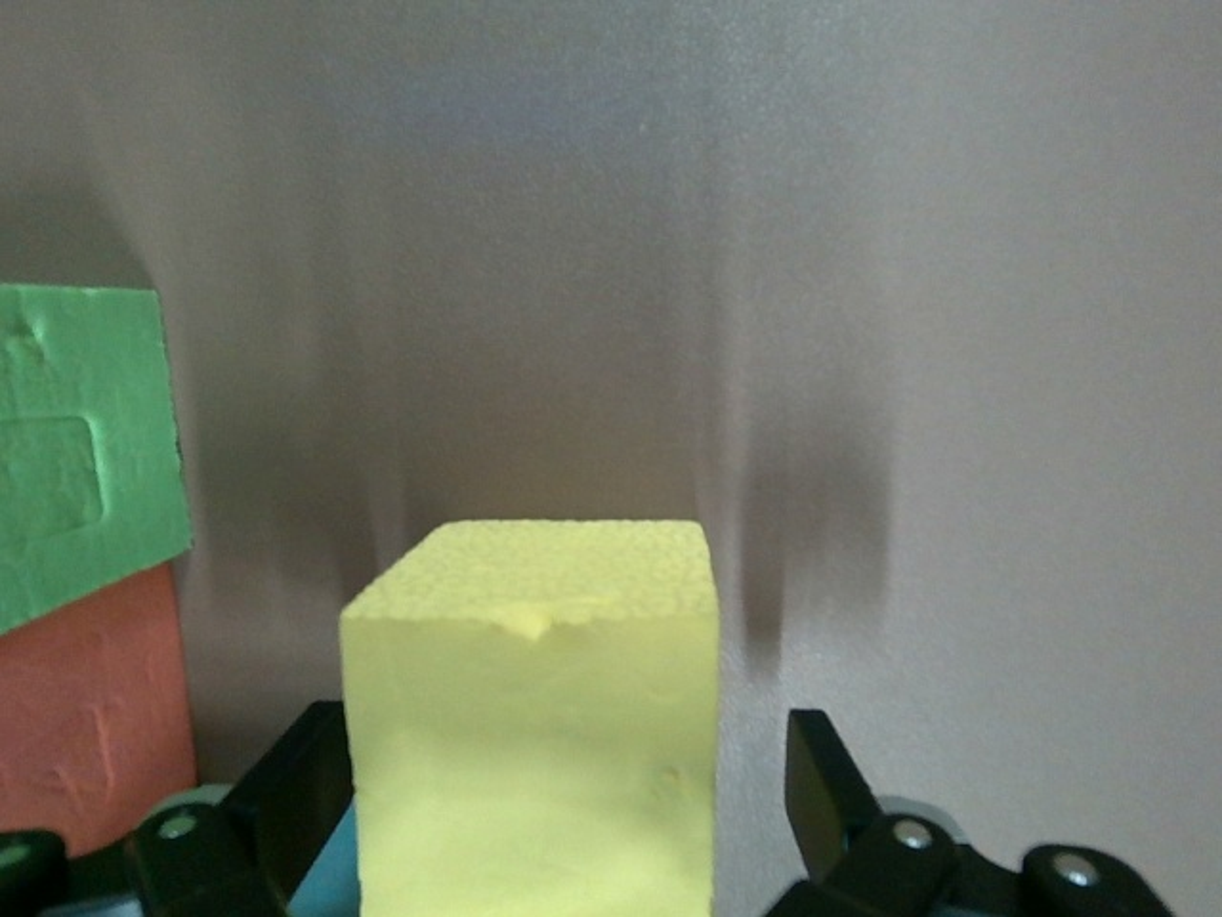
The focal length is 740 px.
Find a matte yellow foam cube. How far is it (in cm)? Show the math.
Position in the image: (537, 734)
Endpoints: (346, 718), (716, 718)
Span in pixels = 716 - 346 = 370 px
Real span ~ 5.4 cm
Depth = focal length * real span / span in pixels = 740 * 5.4 / 370 = 10.8 cm
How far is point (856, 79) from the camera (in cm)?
15.0
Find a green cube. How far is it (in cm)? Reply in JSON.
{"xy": [77, 449], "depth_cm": 14.4}
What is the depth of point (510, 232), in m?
0.159
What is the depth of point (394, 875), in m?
0.113
